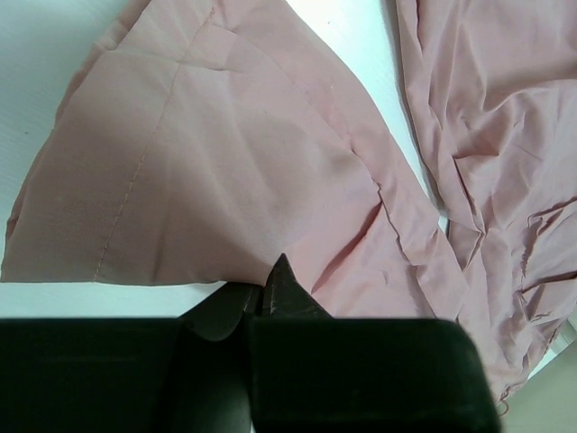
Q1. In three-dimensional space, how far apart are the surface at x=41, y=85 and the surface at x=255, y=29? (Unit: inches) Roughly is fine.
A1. 5 inches

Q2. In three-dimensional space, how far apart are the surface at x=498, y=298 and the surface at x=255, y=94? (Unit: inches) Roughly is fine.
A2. 17 inches

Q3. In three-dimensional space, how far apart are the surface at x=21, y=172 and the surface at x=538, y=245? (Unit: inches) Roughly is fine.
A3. 22 inches

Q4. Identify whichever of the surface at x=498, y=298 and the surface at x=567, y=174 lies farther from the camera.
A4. the surface at x=498, y=298

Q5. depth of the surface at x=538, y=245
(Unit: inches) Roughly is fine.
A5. 18 inches

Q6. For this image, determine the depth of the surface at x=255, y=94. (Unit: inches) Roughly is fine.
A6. 9 inches

